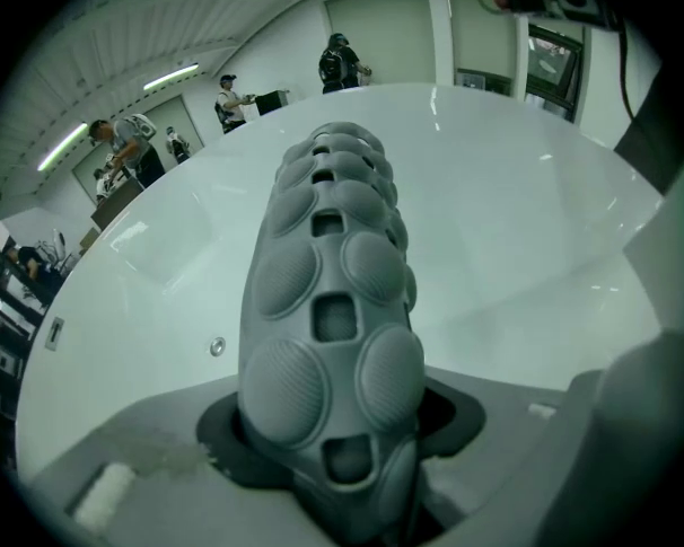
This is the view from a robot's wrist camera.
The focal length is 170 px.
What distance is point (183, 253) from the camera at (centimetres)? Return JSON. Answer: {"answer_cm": 70}
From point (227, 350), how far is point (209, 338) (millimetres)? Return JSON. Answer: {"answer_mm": 102}
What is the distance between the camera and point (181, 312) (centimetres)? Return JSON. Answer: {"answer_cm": 55}
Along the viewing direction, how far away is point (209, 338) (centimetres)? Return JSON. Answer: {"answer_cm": 48}
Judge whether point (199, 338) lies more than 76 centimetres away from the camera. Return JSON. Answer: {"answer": false}
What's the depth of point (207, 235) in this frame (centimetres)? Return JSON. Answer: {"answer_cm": 76}
